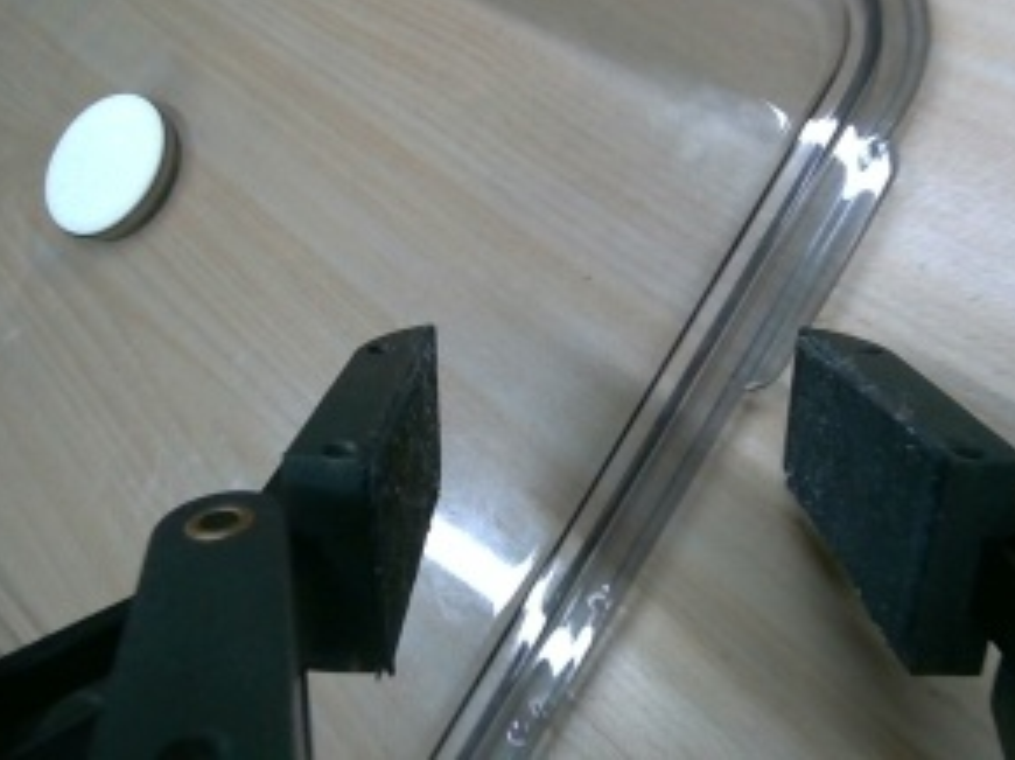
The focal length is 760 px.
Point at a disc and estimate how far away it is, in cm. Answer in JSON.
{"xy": [110, 166], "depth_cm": 17.4}
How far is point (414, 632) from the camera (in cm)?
12.6
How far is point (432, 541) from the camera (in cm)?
12.9
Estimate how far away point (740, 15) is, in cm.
13.3
